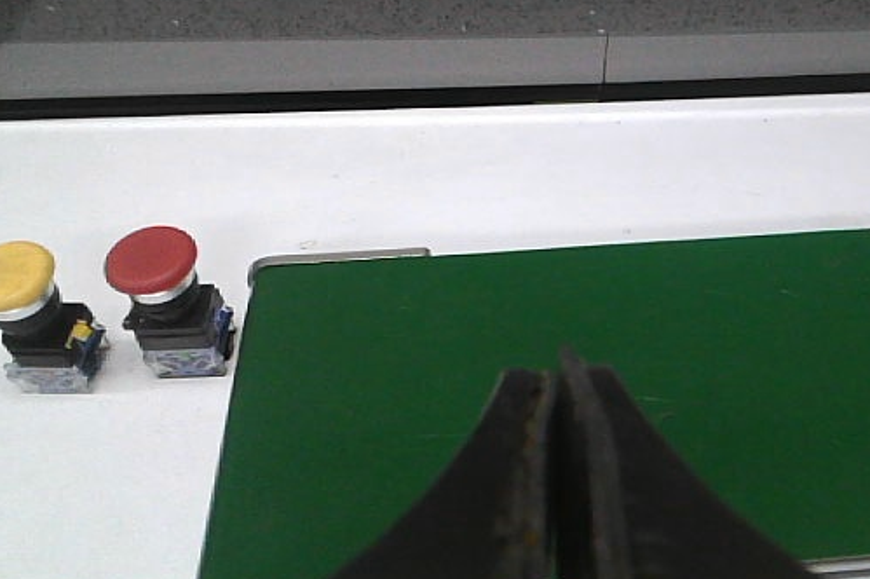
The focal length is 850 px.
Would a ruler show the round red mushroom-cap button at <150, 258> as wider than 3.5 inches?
no

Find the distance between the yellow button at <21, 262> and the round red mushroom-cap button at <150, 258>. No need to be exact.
That's roughly 2 inches.

